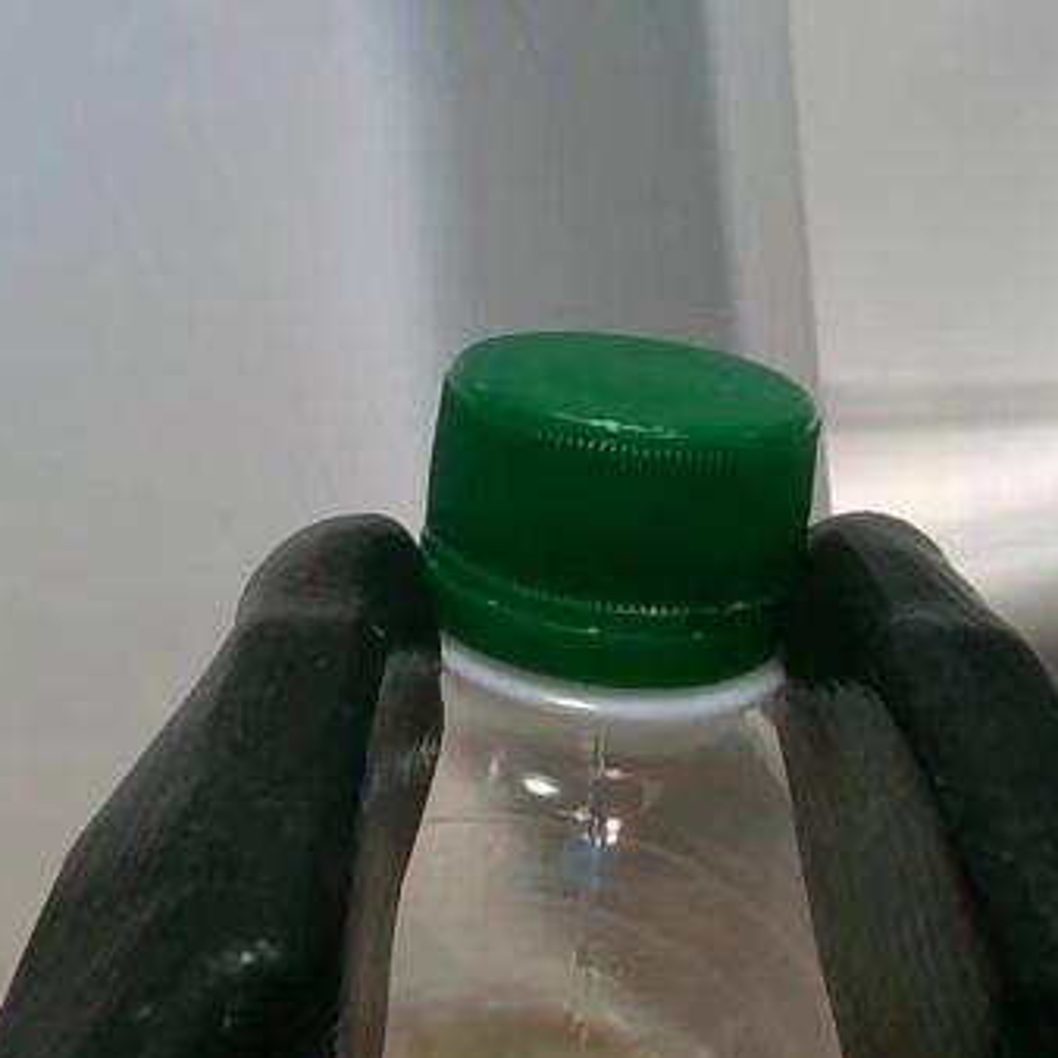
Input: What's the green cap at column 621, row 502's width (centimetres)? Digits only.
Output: 2.7
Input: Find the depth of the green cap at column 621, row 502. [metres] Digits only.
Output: 0.084
